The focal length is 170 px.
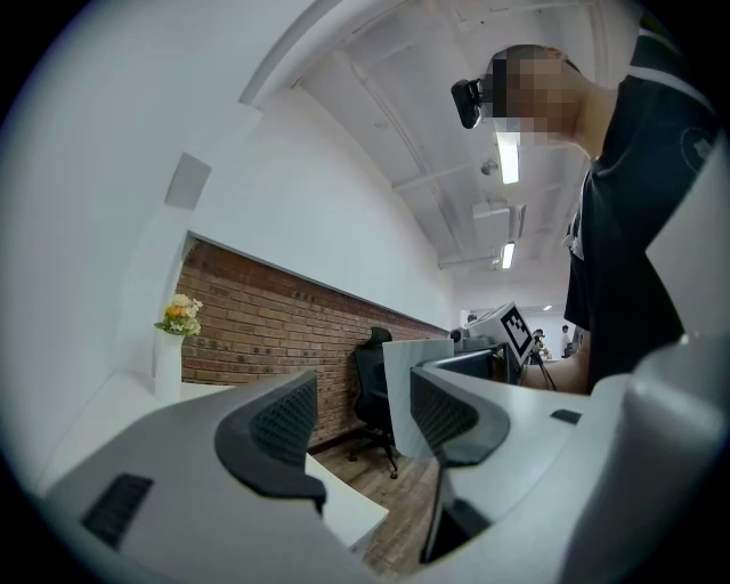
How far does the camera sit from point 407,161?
171.0cm

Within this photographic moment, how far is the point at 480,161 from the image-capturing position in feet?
4.984

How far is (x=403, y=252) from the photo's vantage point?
7.087ft

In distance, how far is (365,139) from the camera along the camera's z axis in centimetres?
149.6

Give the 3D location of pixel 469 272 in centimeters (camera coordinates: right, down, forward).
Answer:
(290.4, -49.7, 433.0)

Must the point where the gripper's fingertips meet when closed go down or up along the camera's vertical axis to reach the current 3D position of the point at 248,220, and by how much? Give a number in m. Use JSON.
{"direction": "up", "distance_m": 0.418}

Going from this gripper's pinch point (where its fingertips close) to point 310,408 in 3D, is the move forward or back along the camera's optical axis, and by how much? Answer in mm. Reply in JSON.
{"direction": "back", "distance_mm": 29}

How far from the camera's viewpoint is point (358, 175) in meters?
1.524

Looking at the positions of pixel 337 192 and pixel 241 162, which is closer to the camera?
pixel 241 162

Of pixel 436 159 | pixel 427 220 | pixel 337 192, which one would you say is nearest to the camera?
pixel 337 192

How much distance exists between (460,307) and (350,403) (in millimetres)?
3995

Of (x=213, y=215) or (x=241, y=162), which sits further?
(x=241, y=162)

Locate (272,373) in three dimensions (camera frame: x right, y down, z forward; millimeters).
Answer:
(-573, 521, 935)

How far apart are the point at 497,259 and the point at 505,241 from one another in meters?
0.655

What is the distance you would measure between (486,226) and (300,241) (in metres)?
2.397

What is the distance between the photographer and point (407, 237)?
90.87 inches

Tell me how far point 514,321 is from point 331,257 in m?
1.170

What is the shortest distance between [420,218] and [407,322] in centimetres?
167.3

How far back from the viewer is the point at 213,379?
674 mm

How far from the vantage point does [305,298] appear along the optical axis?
1.175m

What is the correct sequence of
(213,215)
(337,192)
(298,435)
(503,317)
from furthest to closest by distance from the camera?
(337,192)
(213,215)
(503,317)
(298,435)

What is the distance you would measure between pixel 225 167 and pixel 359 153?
140.7cm

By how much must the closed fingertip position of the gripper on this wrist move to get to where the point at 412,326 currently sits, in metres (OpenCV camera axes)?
(0.718, 0.506, 2.416)

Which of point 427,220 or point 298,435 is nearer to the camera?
point 298,435

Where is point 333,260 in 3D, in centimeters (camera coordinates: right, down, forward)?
(-22.6, -21.6, 124.2)

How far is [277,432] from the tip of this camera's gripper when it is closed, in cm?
7.1

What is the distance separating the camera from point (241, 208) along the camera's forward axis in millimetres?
735
